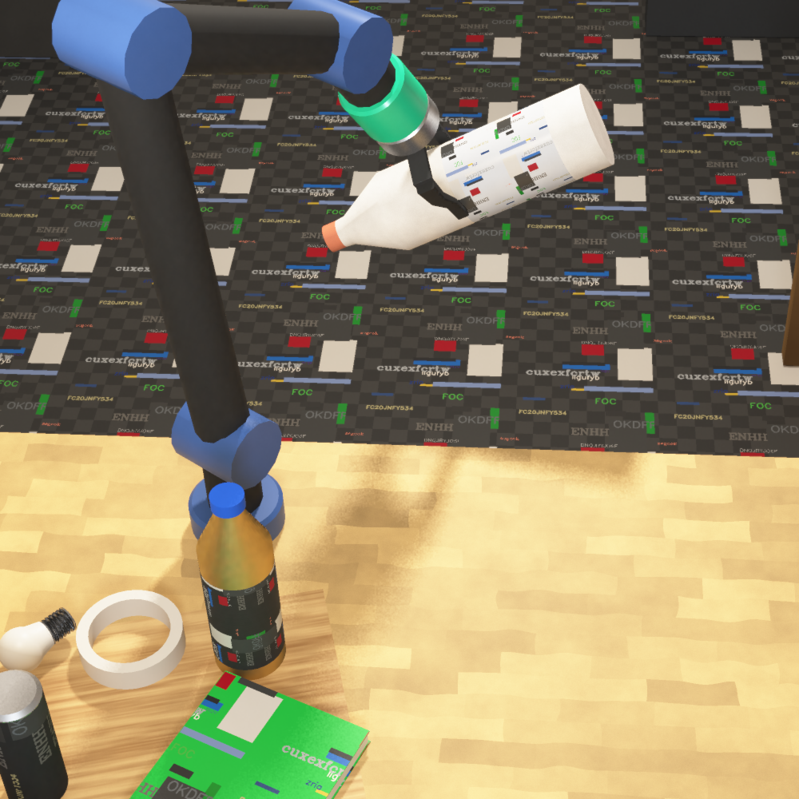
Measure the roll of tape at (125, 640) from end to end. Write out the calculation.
True size ≈ 9.7 cm
Endpoints: (78, 650), (183, 629)
Apparent size = √((183 - 78)² + (650 - 629)²) = 107 px
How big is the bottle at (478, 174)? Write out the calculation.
True size ≈ 31.6 cm
Endpoints: (325, 240), (603, 121)
Apparent size = √((603 - 325)² + (240 - 121)²) = 302 px
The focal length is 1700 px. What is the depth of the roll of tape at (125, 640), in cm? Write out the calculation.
Depth = focal length × true size / apparent size = 1700 × 9.7 / 107 = 154.1 cm
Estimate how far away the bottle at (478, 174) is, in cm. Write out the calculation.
Depth = focal length × true size / apparent size = 1700 × 31.6 / 302 = 177.9 cm
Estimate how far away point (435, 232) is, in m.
1.764
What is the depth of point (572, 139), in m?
1.689
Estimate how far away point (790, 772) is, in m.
1.459
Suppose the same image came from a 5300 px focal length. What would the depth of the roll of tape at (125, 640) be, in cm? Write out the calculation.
Depth = focal length × true size / apparent size = 5300 × 9.7 / 107 = 480.5 cm
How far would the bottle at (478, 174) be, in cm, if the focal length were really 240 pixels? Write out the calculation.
Depth = focal length × true size / apparent size = 240 × 31.6 / 302 = 25.1 cm
